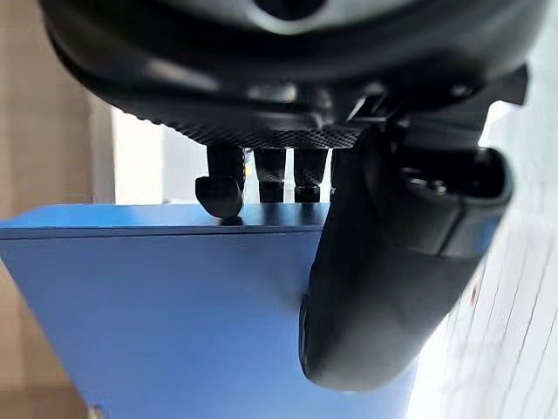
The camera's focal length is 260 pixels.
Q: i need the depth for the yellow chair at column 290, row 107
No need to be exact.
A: not in the image
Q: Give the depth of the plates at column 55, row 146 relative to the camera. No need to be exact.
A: plates not visible
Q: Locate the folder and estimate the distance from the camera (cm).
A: column 166, row 305, 13 centimeters
